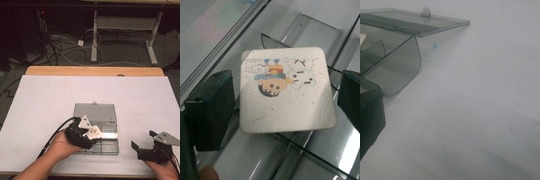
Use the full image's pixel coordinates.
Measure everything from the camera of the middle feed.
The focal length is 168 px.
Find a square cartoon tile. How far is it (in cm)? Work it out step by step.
Position in the image: (286, 89)
Edge pixels: (240, 92), (331, 87)
Size in pixels = √((331 − 240)² + (92 − 87)²) = 91 px
Real size ≈ 5.3 cm
Depth = focal length × real size ÷ size in pixels = 168 × 5.3 ÷ 91 = 9.8 cm
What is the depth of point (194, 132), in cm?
6.5
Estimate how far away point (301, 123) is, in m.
0.091
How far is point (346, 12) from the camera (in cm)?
17.2
